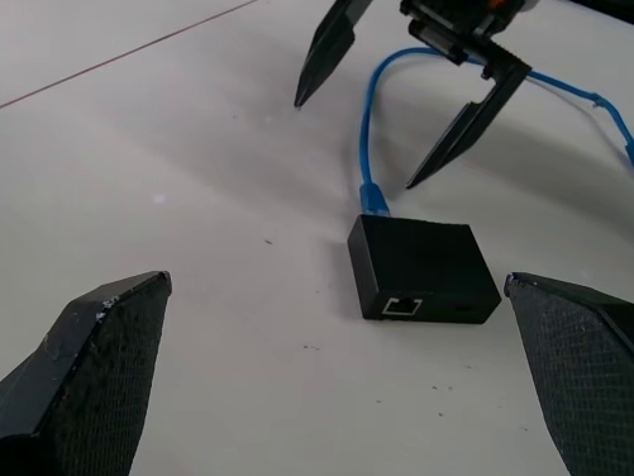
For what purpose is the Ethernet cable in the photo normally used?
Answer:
It is normally used to connect devices to a wired network so that they can exchange data.
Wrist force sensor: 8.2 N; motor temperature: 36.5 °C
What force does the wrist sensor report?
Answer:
8.2 N
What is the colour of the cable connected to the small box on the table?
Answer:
The cable is blue.
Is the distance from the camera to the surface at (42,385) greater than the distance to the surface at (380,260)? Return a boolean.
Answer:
false
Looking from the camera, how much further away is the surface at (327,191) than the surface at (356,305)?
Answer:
0.047 metres
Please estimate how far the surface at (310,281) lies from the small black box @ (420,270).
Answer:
0.046 metres
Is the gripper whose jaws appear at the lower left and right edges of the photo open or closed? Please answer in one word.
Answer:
Open
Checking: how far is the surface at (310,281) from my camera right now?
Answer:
0.212 metres
